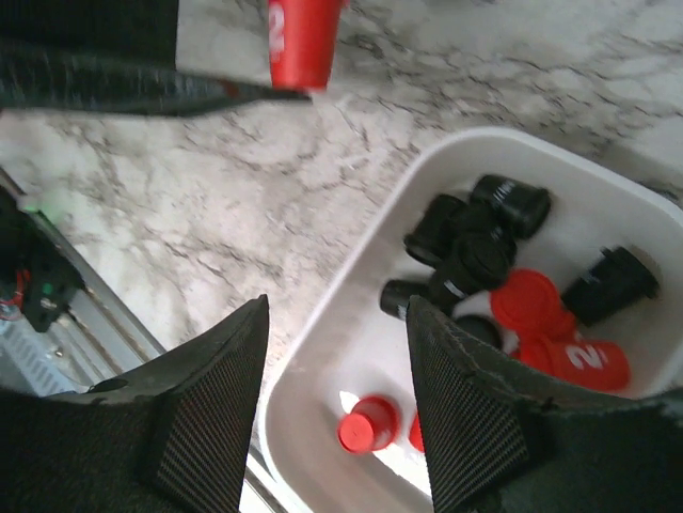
depth of pixel x=412, y=148: 31.5 cm
range to pixel x=472, y=51: 31.0 cm
range to pixel x=380, y=102: 33.0 cm
pixel x=134, y=93 camera range: 16.0 cm
